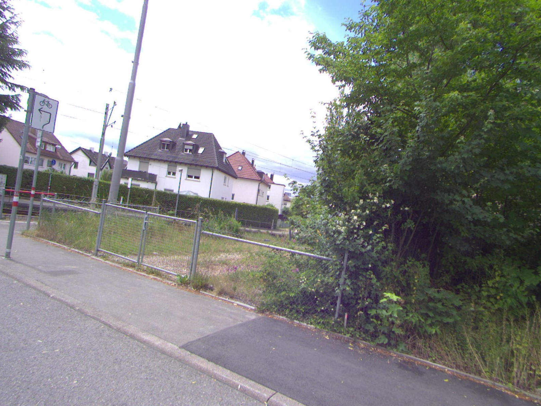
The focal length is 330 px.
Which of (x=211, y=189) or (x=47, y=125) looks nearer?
(x=47, y=125)

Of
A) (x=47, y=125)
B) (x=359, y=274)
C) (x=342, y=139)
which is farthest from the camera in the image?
(x=47, y=125)

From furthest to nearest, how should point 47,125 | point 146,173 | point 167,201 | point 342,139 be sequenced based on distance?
point 146,173, point 167,201, point 47,125, point 342,139

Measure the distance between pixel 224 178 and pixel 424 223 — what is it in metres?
40.8

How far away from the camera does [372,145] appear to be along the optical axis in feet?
17.1

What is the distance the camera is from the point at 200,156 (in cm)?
4170

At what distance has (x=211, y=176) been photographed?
1601 inches

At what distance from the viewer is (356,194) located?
4.61 meters

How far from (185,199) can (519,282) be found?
2776 cm

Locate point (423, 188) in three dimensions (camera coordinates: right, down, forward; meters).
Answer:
(2.06, -0.18, 4.45)

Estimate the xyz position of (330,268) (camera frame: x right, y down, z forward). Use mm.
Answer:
(857, 906, 4747)

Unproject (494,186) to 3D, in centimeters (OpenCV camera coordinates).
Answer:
(291, -21, 429)

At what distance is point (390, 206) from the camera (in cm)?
458

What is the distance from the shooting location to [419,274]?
455 cm

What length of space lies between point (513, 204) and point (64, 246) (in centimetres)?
958

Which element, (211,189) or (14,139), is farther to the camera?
(14,139)

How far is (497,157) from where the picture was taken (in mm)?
4783

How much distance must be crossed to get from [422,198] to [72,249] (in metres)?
7.49

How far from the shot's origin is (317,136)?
15.0ft

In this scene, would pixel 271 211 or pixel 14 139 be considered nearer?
pixel 271 211

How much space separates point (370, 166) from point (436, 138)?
1070 mm

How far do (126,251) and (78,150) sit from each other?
72.3 meters

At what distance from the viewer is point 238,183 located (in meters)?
55.8
